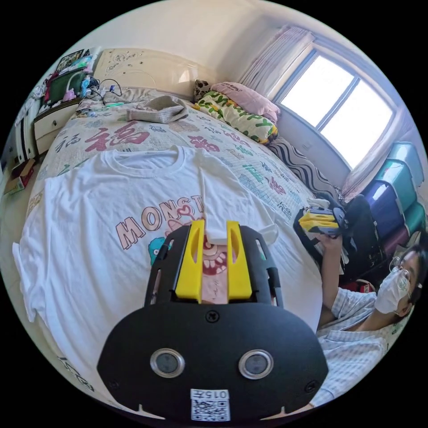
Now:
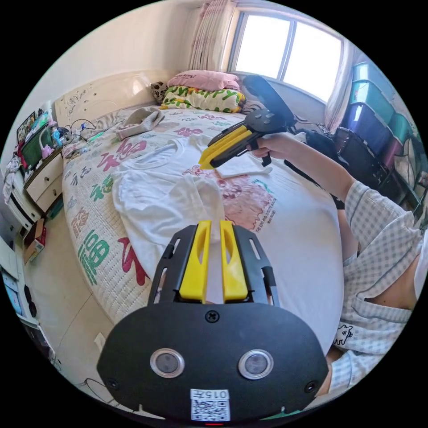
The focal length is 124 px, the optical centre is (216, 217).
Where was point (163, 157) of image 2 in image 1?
[151, 165]
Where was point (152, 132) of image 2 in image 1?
[165, 126]
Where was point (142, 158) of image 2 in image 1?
[127, 156]
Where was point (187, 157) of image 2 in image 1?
[179, 179]
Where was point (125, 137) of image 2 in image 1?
[134, 119]
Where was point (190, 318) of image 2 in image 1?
on the gripper
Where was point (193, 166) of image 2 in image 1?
[181, 197]
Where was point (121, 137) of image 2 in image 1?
[129, 117]
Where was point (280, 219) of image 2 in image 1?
hidden
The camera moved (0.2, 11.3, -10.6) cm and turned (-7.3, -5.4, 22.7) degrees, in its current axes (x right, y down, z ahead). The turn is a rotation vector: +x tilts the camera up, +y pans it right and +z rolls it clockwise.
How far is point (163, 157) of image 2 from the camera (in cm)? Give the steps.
In image 1: (151, 165)
Lens distortion: too large to triangulate
Depth by eye ≈ 37.8 cm
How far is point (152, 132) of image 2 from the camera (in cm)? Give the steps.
In image 1: (165, 126)
Lens distortion: too large to triangulate
Depth by eye ≈ 54.2 cm
